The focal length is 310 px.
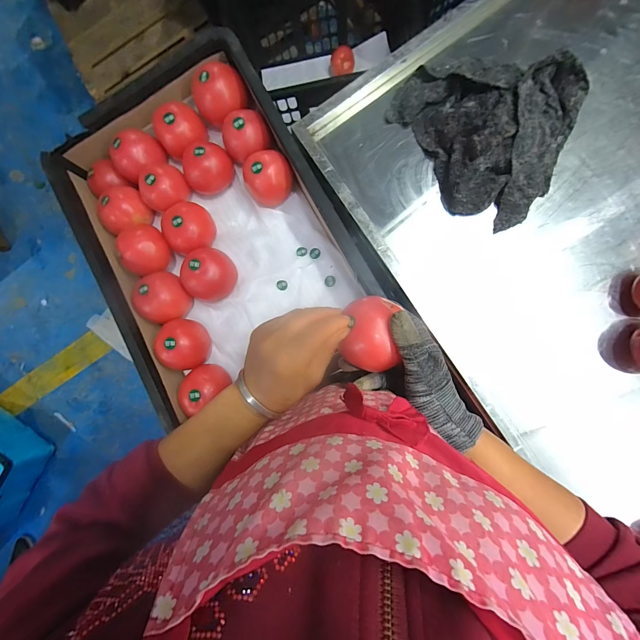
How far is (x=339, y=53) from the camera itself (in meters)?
0.93

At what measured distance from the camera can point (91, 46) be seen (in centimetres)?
128.2

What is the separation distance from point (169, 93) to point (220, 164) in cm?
13.8

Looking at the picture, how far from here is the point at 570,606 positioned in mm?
143

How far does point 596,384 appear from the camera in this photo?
645 mm

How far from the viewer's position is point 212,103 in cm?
44.1

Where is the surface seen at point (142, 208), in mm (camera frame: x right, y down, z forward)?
(-271, -170, 466)

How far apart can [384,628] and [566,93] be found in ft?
1.91

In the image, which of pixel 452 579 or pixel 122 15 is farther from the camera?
pixel 122 15

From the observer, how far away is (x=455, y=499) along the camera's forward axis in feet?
0.56

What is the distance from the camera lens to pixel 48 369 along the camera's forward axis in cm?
137.4

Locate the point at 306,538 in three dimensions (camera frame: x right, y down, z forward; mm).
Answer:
(-6, 94, 132)

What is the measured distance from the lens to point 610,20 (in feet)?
1.40

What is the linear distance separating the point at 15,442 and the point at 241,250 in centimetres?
155.8

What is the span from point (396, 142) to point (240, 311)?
0.34 metres

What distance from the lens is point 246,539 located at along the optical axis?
0.474 ft

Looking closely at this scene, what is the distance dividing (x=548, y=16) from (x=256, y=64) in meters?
0.87

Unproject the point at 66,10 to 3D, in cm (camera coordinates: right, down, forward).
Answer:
(-107.2, -131.1, 129.4)

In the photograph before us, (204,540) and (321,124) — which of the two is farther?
(321,124)

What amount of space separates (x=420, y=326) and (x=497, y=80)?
0.35m

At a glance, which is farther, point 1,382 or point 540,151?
point 1,382

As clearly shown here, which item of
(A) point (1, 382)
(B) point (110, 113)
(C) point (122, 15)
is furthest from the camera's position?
(A) point (1, 382)

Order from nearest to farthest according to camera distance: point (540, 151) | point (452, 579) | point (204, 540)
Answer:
point (452, 579), point (204, 540), point (540, 151)
